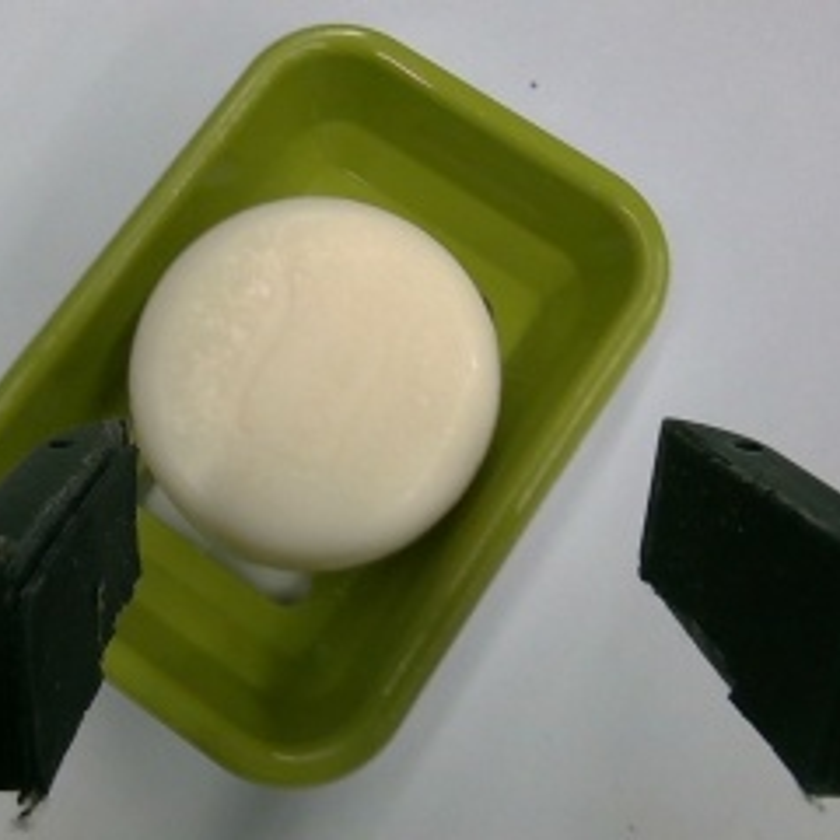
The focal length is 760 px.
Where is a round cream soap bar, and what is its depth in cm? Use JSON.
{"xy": [316, 376], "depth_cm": 13.0}
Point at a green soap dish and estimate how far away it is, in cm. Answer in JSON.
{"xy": [614, 264], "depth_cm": 15.3}
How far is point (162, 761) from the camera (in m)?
0.159
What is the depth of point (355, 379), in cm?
13.0
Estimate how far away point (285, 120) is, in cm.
16.7
